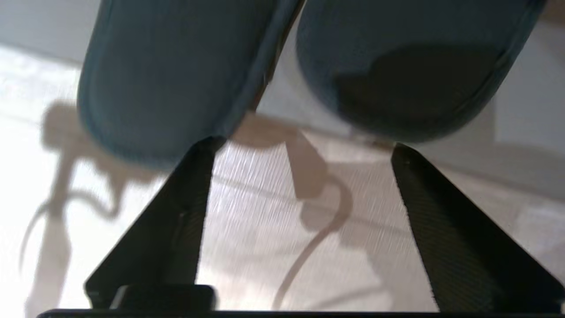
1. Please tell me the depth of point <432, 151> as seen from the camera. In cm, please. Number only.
18.8
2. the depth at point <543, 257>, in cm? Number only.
19.4
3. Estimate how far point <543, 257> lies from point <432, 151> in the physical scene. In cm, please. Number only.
10.9
